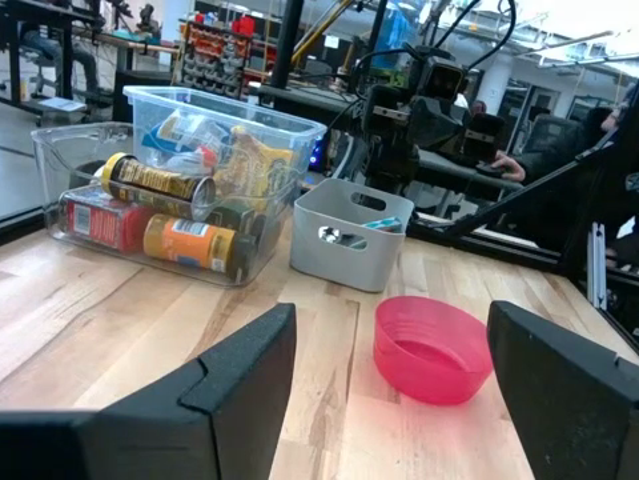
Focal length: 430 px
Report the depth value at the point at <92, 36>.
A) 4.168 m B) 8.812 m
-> A
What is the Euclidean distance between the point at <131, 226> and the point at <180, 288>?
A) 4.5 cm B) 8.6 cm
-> B
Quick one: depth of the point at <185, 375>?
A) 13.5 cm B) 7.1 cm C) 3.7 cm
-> B
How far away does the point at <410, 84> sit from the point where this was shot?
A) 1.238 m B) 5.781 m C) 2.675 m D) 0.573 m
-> D
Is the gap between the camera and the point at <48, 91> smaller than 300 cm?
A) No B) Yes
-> A
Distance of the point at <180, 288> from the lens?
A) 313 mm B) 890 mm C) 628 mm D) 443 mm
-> D
